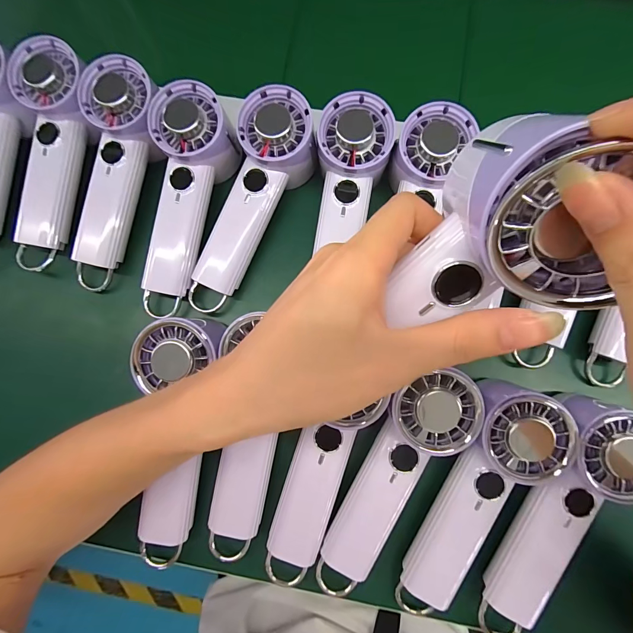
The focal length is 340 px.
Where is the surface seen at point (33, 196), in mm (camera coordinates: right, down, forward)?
(-251, -106, 301)

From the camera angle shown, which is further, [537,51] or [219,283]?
[537,51]

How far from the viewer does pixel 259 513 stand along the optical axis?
0.268 m

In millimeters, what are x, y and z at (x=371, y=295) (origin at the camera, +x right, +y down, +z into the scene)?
(22, -9, 139)

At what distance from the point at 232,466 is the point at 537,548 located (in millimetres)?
235

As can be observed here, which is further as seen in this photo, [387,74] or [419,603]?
[387,74]

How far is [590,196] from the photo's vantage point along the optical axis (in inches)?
3.77

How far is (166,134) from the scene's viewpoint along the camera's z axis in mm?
283

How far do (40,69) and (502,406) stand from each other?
1.515 feet

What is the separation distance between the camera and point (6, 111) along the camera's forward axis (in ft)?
1.016

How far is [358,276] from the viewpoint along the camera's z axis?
0.138 metres

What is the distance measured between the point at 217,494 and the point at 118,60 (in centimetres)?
36.9

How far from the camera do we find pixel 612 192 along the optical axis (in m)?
0.093

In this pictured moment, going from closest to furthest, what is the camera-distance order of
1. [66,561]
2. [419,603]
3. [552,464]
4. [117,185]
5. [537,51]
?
[552,464]
[419,603]
[117,185]
[537,51]
[66,561]

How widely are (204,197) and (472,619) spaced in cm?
40.1

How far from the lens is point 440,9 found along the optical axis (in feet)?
1.270

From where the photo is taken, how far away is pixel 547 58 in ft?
1.244

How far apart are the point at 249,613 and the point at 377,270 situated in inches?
15.30

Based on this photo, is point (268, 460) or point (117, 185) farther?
point (117, 185)

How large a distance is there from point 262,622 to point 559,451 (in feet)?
1.052

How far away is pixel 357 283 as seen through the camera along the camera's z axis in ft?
0.450

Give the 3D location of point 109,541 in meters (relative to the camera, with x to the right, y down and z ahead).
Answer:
(-0.155, 0.169, 0.255)

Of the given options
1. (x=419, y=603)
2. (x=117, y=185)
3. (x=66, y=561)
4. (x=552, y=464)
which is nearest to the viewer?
(x=552, y=464)
